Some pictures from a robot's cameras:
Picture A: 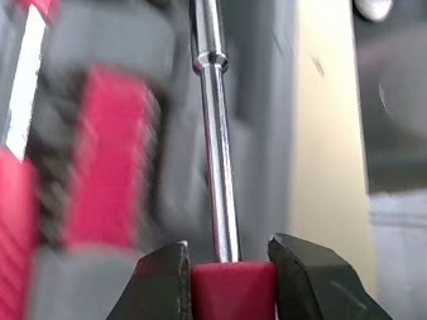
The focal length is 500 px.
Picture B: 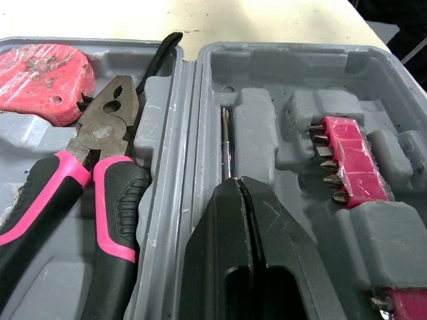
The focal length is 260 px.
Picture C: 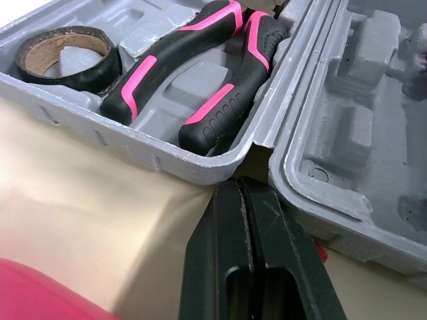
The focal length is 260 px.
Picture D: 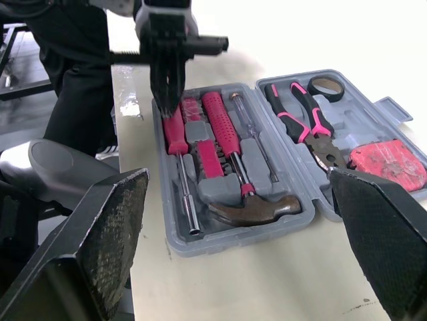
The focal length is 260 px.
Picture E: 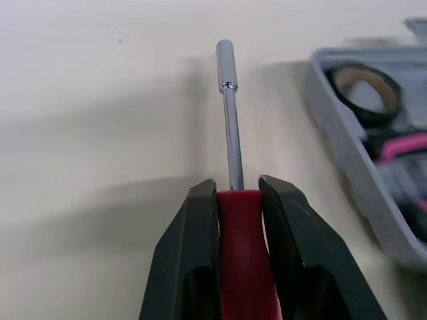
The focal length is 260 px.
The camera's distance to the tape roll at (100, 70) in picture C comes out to 11 centimeters.
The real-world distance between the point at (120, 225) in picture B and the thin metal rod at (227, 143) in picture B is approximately 6 centimeters.
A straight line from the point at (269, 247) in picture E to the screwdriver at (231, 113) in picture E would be 6 centimeters long.
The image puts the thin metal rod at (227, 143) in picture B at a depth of 12 centimeters.
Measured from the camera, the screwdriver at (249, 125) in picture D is 28 centimeters away.
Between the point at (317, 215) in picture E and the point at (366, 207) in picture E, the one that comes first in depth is the point at (317, 215) in picture E.
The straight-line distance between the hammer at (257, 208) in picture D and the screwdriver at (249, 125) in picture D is 10 centimeters.
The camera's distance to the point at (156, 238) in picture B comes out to 9 centimeters.
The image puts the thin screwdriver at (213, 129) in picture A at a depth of 11 centimeters.
